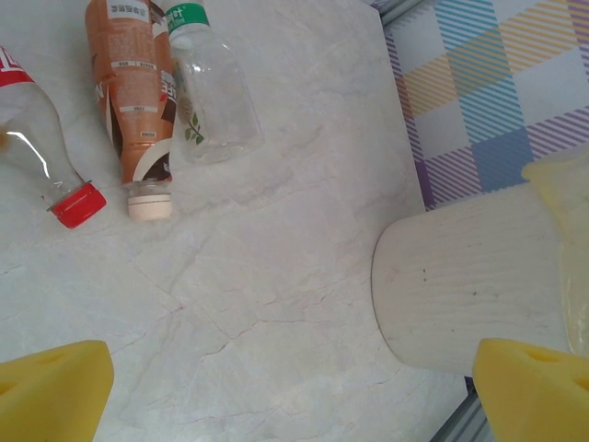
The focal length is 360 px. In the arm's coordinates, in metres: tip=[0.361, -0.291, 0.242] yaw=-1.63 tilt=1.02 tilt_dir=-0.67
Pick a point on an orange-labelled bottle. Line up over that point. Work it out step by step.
Orange-labelled bottle: at (133, 92)
Going straight down, the gripper lands at: (70, 348)
Offset right in the picture ≈ -0.002 m
Offset up in the picture ≈ 0.172 m
Picture right, in the arm's axes = (cos(yaw), sin(yaw)) = (cos(-1.63), sin(-1.63)) = (-0.059, -0.998)
Picture up, in the arm's axes = (-sin(yaw), cos(yaw)) = (0.998, -0.059)
Move = offset right × picture right + offset up × picture up = -0.002 × (-0.059, -0.998) + 0.172 × (0.998, -0.059) = (0.172, -0.008) m
Goal = tip + move = (0.361, -0.291) + (0.172, -0.008) = (0.533, -0.299) m
Length of the move = √(0.172² + (-0.008)²) = 0.172 m
Already lined up (within 0.02 m)? 0.172 ≥ 0.02, so no
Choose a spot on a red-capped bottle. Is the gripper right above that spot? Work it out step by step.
Red-capped bottle: at (37, 146)
Going straight down, the gripper lands at: (70, 348)
Offset right in the picture ≈ -0.048 m
Offset up in the picture ≈ 0.117 m
Picture right, in the arm's axes = (cos(yaw), sin(yaw)) = (cos(-1.63), sin(-1.63)) = (-0.059, -0.998)
Picture up, in the arm's axes = (-sin(yaw), cos(yaw)) = (0.998, -0.059)
Move = offset right × picture right + offset up × picture up = -0.048 × (-0.059, -0.998) + 0.117 × (0.998, -0.059) = (0.120, 0.041) m
Goal = tip + move = (0.361, -0.291) + (0.120, 0.041) = (0.481, -0.250) m
Length of the move = √(0.120² + 0.041²) = 0.127 m
Lined up (within 0.02 m)? 0.127 ≥ 0.02, so no
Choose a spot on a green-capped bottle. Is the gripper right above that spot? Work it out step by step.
Green-capped bottle: at (213, 98)
Going straight down, the gripper lands at: (70, 348)
Offset right in the picture ≈ 0.062 m
Offset up in the picture ≈ 0.201 m
Picture right, in the arm's axes = (cos(yaw), sin(yaw)) = (cos(-1.63), sin(-1.63)) = (-0.059, -0.998)
Picture up, in the arm's axes = (-sin(yaw), cos(yaw)) = (0.998, -0.059)
Move = offset right × picture right + offset up × picture up = 0.062 × (-0.059, -0.998) + 0.201 × (0.998, -0.059) = (0.197, -0.074) m
Goal = tip + move = (0.361, -0.291) + (0.197, -0.074) = (0.558, -0.365) m
Length of the move = √(0.197² + (-0.074)²) = 0.210 m
Lined up (within 0.02 m)? 0.210 ≥ 0.02, so no
